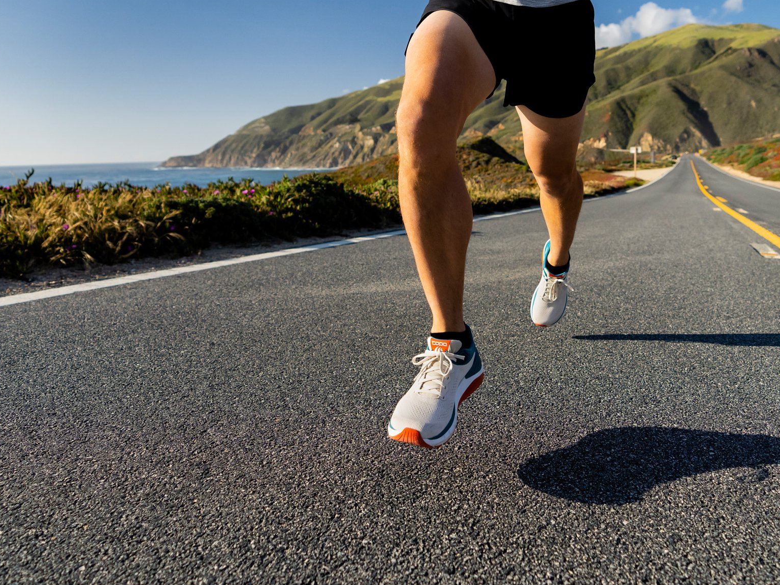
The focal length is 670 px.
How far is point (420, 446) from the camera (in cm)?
108.7
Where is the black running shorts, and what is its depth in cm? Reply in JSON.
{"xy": [529, 46], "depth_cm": 143.6}
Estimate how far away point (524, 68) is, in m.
1.458
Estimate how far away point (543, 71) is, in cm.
147.2
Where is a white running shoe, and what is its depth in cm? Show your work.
Position in the image: (436, 393)
Edges: (409, 442), (468, 346)
Apparent size = √((468 − 409)² + (442 − 346)²) = 113 px
Real size ≈ 19.1 cm
Distance from the camera = focal length × real size / apparent size = 670 × 19.1 / 113 = 113.2 cm
